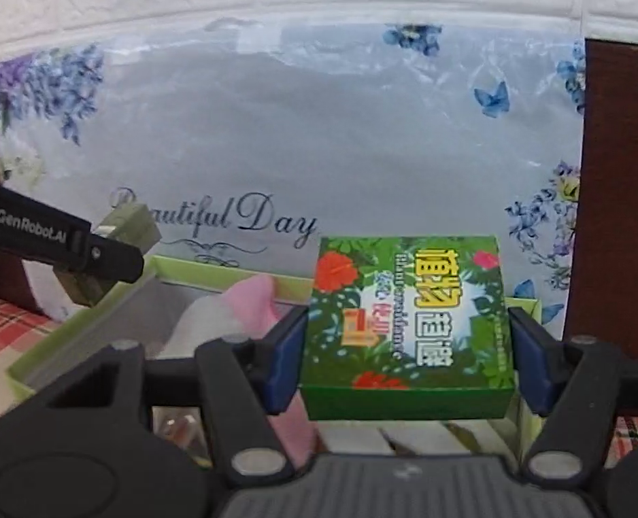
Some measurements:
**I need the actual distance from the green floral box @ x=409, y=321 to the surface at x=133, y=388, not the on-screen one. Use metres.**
0.075 m

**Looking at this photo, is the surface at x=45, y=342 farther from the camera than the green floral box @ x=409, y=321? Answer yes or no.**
Yes.

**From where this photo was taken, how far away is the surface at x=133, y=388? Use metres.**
0.079 m, roughly.

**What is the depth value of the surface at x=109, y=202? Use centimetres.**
About 36.8 cm.

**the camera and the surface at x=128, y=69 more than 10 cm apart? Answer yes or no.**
Yes.

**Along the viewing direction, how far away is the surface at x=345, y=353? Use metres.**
It's about 0.127 m away.

